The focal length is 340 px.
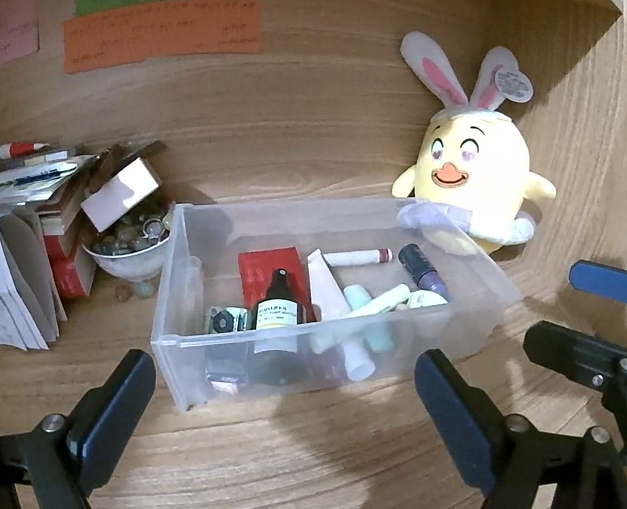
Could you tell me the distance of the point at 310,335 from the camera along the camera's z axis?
0.612 ft

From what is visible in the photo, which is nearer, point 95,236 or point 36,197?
point 36,197

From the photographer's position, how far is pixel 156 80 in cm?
28.2

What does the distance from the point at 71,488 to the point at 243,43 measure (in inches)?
14.50

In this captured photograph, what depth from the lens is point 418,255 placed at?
0.339 m

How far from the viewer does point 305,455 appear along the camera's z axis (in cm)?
18.9

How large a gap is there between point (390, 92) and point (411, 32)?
0.278 feet

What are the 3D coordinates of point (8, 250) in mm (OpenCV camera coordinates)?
(-217, -4, 166)

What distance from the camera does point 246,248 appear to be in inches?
12.90

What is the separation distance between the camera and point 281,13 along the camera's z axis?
11.30 inches

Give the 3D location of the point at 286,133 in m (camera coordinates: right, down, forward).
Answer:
(-0.029, -0.139, 0.367)

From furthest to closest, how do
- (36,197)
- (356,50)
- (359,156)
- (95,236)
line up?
(359,156) > (356,50) > (95,236) > (36,197)

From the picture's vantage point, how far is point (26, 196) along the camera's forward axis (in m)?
0.177

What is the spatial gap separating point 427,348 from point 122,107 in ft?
1.185

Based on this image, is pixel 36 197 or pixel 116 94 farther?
pixel 116 94

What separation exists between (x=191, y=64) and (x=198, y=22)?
1.87 inches

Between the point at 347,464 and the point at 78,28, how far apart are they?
44.4 cm

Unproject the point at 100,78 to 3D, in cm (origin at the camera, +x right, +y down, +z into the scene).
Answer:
(-21.1, -18.2, 25.5)

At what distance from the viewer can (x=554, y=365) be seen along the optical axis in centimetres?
10.6

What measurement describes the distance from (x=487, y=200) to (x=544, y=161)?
12.7 centimetres

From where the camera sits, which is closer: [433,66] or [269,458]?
[269,458]

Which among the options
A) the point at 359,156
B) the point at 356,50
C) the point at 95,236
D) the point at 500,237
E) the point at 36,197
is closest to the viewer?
the point at 36,197

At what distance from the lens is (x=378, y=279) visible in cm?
34.5
